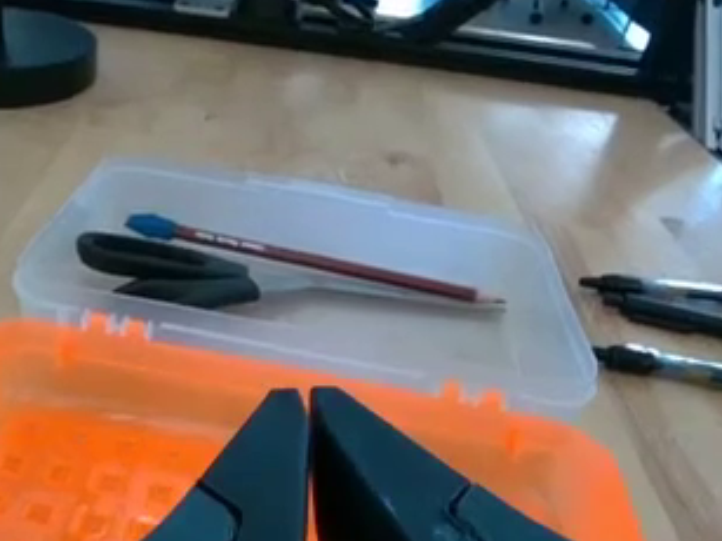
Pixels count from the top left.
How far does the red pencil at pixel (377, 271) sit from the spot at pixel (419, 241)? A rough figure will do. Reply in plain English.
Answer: The distance separating the spot at pixel (419, 241) and the red pencil at pixel (377, 271) is roughly 3 cm.
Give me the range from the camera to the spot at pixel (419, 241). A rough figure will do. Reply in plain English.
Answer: The range from the camera to the spot at pixel (419, 241) is 38 cm.
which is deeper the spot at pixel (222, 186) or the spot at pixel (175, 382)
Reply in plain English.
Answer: Seen from the camera, of the spot at pixel (222, 186) and the spot at pixel (175, 382) the further one is the spot at pixel (222, 186).
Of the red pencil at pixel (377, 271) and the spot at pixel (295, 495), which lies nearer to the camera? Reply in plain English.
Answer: From the camera's viewpoint, the closer of the red pencil at pixel (377, 271) and the spot at pixel (295, 495) is the spot at pixel (295, 495).
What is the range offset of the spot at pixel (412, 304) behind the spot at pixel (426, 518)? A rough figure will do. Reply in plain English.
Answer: The distance from the camera to the spot at pixel (412, 304) minus the distance to the spot at pixel (426, 518) comes out to 29 cm.
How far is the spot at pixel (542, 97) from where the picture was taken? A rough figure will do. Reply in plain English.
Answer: The z-distance from the camera to the spot at pixel (542, 97) is 69 cm.
